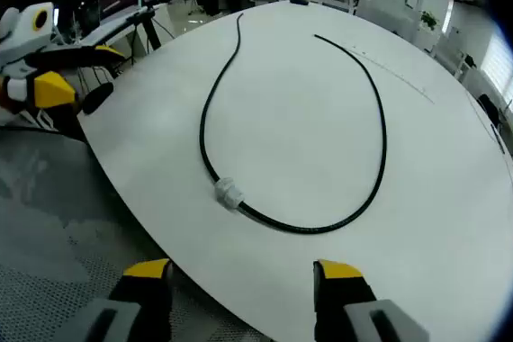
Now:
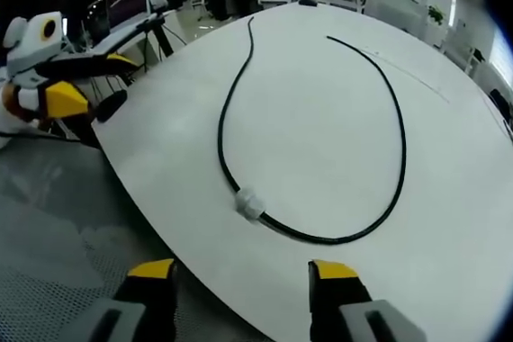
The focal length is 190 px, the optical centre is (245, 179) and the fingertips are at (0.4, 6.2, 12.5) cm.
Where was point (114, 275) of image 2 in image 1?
[100, 270]
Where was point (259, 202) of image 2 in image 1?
[238, 191]
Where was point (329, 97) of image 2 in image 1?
[313, 94]
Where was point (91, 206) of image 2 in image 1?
[76, 199]
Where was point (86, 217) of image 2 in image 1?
[71, 211]
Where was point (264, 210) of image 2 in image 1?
[242, 200]
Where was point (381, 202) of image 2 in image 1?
[359, 194]
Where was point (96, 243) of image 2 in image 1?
[81, 238]
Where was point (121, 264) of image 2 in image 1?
[106, 258]
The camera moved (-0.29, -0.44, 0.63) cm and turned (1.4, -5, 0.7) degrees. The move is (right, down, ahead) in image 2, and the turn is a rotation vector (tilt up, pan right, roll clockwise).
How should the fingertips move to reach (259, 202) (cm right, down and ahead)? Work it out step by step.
Match in image 1: (238, 191)
Lens distortion: small
With the camera's turn undone = (238, 191) rotated by (-1.4, 5, -0.7) degrees = (255, 196)
Shift in y = 196 − 202 = -6 px, too small to triangulate
Estimated depth ≈ 18.7 cm
Right of the camera = (x − centre x) × depth / focal length = (259 − 245) × 18.7 / 190 = 1.4 cm
Down from the camera = (y − centre y) × depth / focal length = (202 − 179) × 18.7 / 190 = 2.3 cm
From the fingertips = (right, down, depth) − fingertips = (1.4, 2.3, 18.7) − (0.4, 6.2, 12.5) = (1.0, -3.9, 6.2) cm
Would closing now pinch that exact spot? no
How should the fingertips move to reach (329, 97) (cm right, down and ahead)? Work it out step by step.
Match in image 1: (313, 94)
Lens distortion: too large to triangulate
Estimated depth ≈ 25.8 cm
Right of the camera ≈ 13.3 cm
Down from the camera ≈ -12.8 cm
From the fingertips = (right, down, depth) − fingertips = (13.3, -12.8, 25.8) − (0.4, 6.2, 12.5) = (12.9, -19.0, 13.3) cm
Would closing now pinch that exact spot? no
